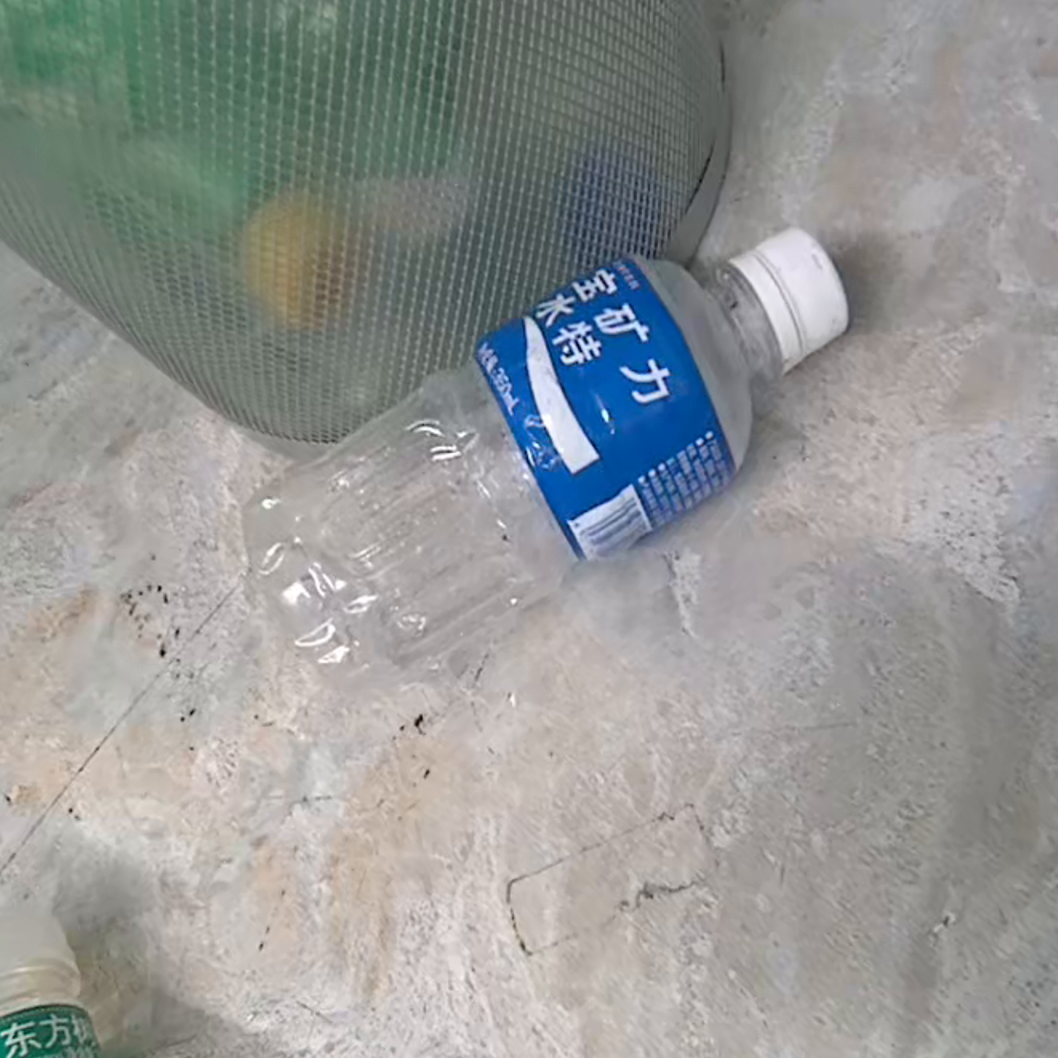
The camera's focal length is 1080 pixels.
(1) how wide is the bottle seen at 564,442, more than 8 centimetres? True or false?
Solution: False.
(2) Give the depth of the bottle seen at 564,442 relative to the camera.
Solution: 25.7 centimetres.
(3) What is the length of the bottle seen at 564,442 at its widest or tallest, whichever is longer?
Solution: 18.7 centimetres.
